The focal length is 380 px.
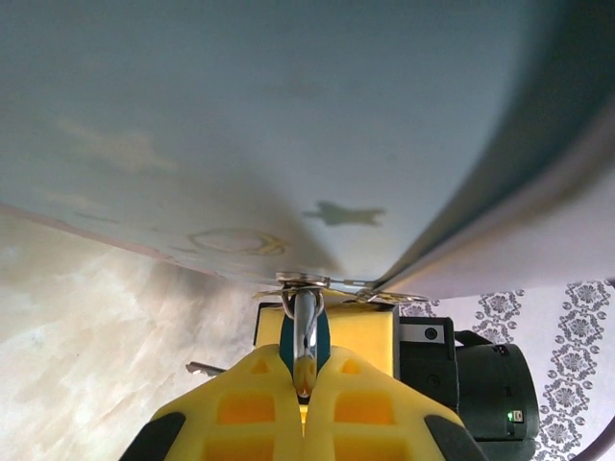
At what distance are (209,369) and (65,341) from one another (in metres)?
0.14

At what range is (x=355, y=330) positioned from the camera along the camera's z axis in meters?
0.13

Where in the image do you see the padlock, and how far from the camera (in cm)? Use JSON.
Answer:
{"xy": [306, 327], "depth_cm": 8.6}

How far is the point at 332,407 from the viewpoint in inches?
2.64

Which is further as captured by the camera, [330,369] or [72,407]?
[72,407]

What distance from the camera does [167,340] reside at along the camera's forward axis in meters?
0.18

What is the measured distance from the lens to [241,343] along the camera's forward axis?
12.75 inches

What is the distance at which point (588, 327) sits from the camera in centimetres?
64.0

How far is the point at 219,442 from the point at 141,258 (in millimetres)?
94

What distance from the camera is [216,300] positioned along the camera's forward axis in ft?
0.76

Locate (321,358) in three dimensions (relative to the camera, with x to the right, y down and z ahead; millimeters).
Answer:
(5, 28, 86)

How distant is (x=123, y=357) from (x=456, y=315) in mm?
633

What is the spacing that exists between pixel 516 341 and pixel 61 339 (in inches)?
28.19

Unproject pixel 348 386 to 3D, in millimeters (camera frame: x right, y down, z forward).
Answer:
(9, 30, 73)

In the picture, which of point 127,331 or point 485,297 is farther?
point 485,297

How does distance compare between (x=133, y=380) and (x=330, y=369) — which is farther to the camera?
(x=133, y=380)

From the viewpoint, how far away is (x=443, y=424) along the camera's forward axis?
6.1 centimetres

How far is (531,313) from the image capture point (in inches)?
25.73
